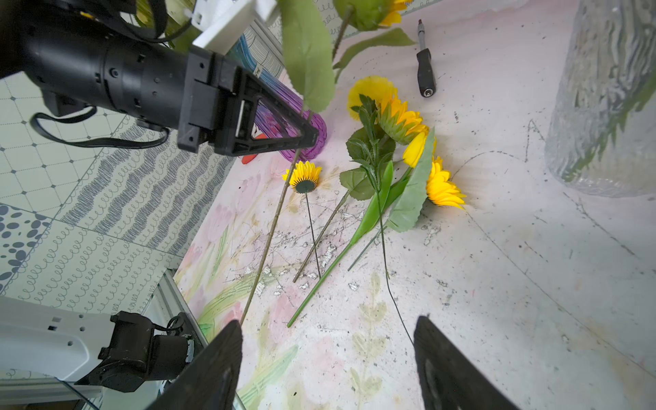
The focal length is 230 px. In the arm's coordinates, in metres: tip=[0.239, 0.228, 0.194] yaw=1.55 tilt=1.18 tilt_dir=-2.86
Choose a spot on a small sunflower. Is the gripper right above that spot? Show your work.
Small sunflower: at (303, 178)
Going straight down, the gripper lands at: (436, 357)
Gap right in the picture ≈ -0.143 m
Gap up in the picture ≈ 0.243 m
Picture right, in the arm's axes = (cos(yaw), sin(yaw)) = (cos(1.55), sin(1.55)) = (0.021, 1.000)
Picture up, in the arm's axes = (-sin(yaw), cos(yaw)) = (-1.000, 0.021)
Move = gap right · picture right + gap up · picture up = -0.143 · (0.021, 1.000) + 0.243 · (-1.000, 0.021) = (-0.246, -0.138) m
Goal = tip + move = (0.239, 0.228) + (-0.246, -0.138) = (-0.007, 0.090) m
Length of the move = √((-0.246)² + (-0.138)²) = 0.282 m
Lined up (within 0.02 m)? 0.282 ≥ 0.02, so no
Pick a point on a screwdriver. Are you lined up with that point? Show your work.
Screwdriver: at (425, 71)
Going straight down, the gripper lands at: (436, 357)
Gap right in the picture ≈ 0.081 m, ignoring height (the point only appears left of the landing spot because of the viewpoint)
Gap up in the picture ≈ 0.334 m
Picture right, in the arm's axes = (cos(yaw), sin(yaw)) = (cos(1.55), sin(1.55)) = (0.021, 1.000)
Picture up, in the arm's axes = (-sin(yaw), cos(yaw)) = (-1.000, 0.021)
Move = gap right · picture right + gap up · picture up = 0.081 · (0.021, 1.000) + 0.334 · (-1.000, 0.021) = (-0.332, 0.088) m
Goal = tip + move = (0.239, 0.228) + (-0.332, 0.088) = (-0.093, 0.316) m
Length of the move = √((-0.332)² + 0.088²) = 0.343 m
Lined up (within 0.02 m)? 0.343 ≥ 0.02, so no
